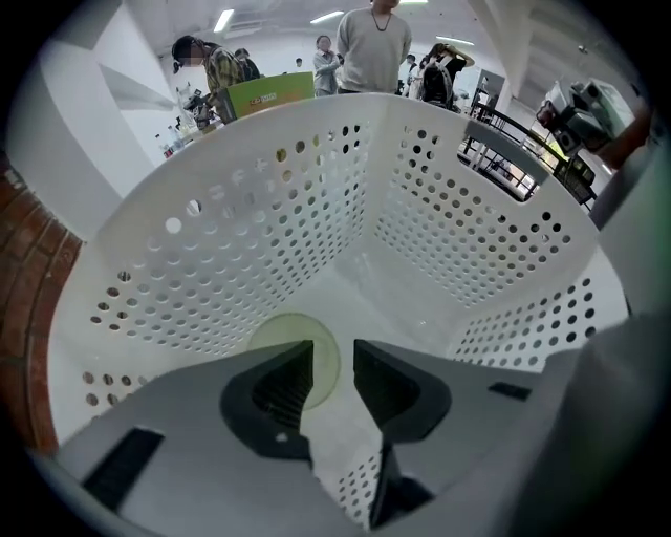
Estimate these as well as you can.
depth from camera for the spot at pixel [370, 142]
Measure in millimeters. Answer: 137 millimeters
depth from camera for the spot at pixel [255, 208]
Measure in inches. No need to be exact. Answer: 4 inches
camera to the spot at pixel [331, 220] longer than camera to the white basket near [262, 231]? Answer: yes
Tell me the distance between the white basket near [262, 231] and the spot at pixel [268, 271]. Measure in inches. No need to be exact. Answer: 2 inches
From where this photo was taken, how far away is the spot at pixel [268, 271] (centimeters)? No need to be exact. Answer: 15 centimeters
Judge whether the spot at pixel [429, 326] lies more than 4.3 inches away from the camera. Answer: yes
